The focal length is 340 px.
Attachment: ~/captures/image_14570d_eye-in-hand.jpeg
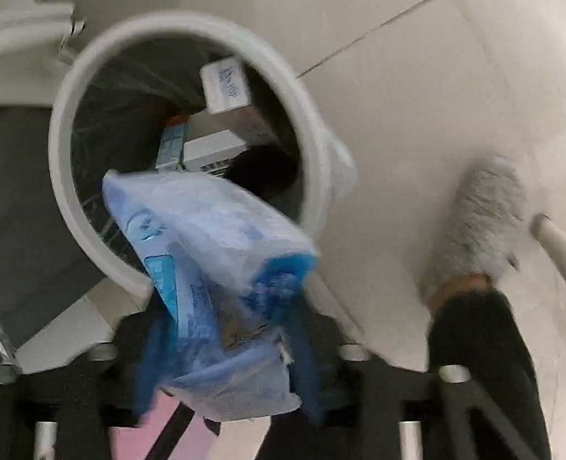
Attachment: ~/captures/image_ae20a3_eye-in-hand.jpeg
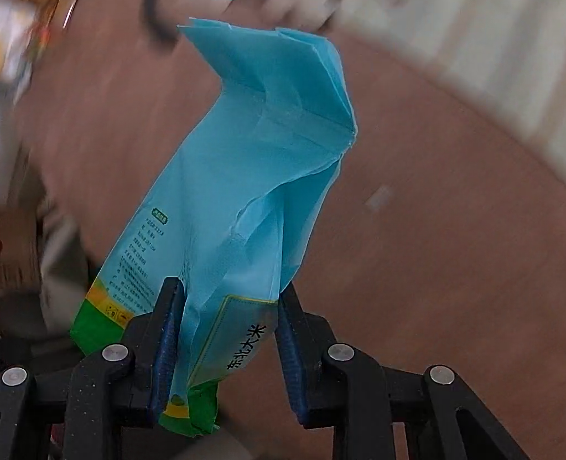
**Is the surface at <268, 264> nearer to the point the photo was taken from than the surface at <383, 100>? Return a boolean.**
true

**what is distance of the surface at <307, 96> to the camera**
approximately 0.107 metres

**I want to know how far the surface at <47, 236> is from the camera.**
approximately 0.656 metres

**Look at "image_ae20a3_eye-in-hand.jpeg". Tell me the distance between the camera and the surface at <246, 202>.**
approximately 0.103 metres

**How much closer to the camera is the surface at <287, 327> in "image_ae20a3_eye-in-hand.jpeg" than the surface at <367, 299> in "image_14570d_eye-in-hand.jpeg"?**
0.449 metres

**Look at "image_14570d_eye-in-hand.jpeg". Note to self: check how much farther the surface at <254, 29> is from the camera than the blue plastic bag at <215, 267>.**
approximately 0.308 metres

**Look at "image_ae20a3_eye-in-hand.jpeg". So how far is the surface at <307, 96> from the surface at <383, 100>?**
approximately 0.127 metres

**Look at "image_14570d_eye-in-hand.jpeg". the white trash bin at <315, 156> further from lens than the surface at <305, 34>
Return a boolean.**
false

